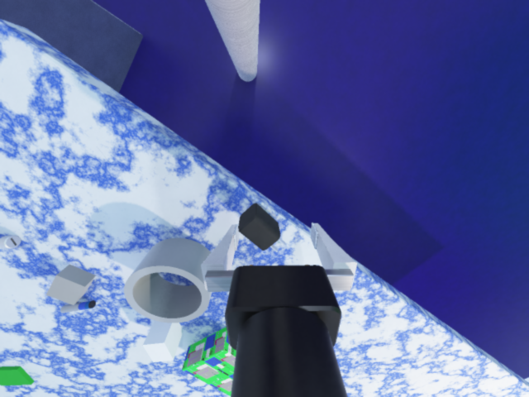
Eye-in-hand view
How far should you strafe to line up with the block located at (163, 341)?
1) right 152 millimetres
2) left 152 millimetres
2
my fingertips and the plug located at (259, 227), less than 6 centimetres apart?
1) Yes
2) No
1
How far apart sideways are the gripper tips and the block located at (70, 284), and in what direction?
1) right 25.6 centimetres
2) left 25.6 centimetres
2
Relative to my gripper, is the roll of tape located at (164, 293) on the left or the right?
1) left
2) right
1
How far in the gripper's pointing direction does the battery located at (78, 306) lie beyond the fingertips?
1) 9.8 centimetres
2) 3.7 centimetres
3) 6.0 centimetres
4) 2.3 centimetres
2
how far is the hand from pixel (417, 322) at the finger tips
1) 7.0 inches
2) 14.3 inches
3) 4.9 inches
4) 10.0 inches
2
